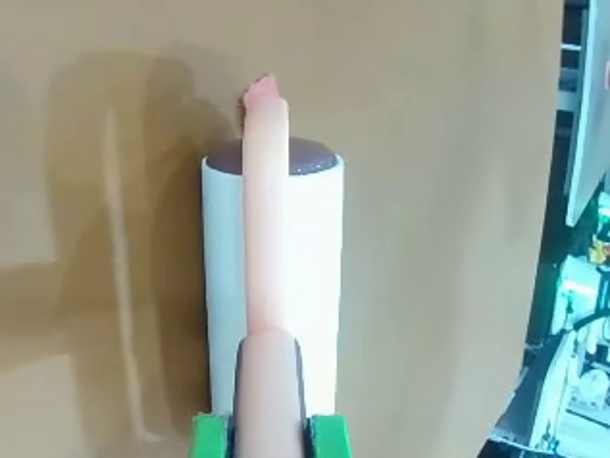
Judge whether the surface at x=541, y=455 lies more than 3.7 meters away from the camera.
No.
What's the straight distance from the surface at x=287, y=253 over to the surface at x=139, y=29? Roughly is fine.
0.07 meters.
Where along the depth axis is the surface at x=143, y=314, counting from the camera? Roughly is fine.
0.20 meters.
So is the surface at x=185, y=249 further from the camera than 0.09 meters, would you say?
Yes.
So is the surface at x=287, y=253 further from the camera than 0.38 meters, would you say?
No.
the depth at the surface at x=139, y=29? Roughly is fine.
0.18 meters.
Tell me how far into the scene the surface at x=428, y=370 sits, measured from the camera. Roughly is fine.
0.49 meters.
